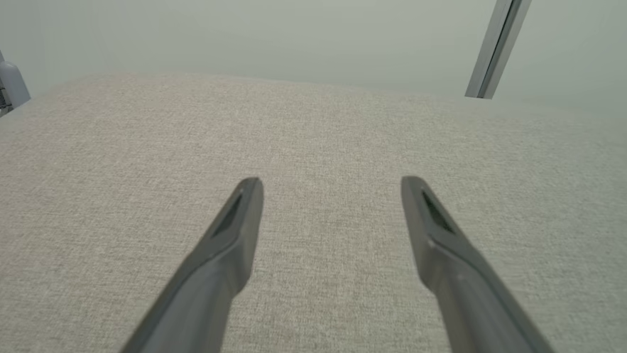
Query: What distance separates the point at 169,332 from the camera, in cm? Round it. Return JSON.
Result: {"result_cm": 6}
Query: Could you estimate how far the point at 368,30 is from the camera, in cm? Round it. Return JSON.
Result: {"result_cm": 65}
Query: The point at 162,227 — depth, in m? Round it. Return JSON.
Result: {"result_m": 0.22}
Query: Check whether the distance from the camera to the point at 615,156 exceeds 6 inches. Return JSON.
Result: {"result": true}
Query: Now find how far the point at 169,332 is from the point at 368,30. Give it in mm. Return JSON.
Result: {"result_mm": 674}
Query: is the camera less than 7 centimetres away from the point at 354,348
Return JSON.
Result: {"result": false}
